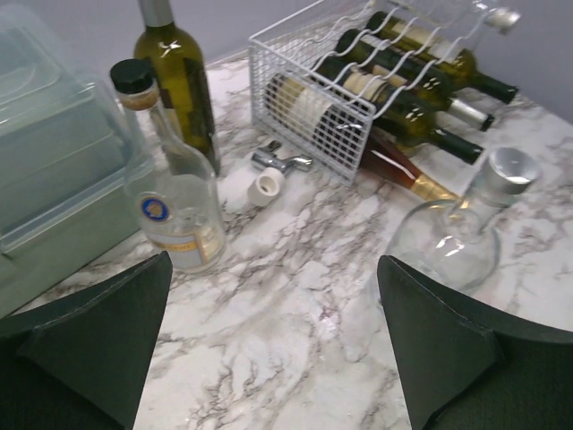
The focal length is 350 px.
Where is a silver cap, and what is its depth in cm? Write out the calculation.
Position in the image: (510, 170)
Edge pixels: (491, 152), (526, 187)
Size in the image = sqrt((526 - 491)**2 + (187 - 152)**2) = 49 px
True size ~ 3.2 cm
Distance = focal length * true size / size in the image = 350 * 3.2 / 49 = 22.9 cm
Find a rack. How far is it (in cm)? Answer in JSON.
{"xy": [305, 39], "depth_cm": 72.2}
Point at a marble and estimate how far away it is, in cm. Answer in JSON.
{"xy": [275, 339], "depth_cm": 39.7}
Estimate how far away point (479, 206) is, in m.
0.255
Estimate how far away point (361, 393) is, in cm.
37.0
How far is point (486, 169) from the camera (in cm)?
23.5
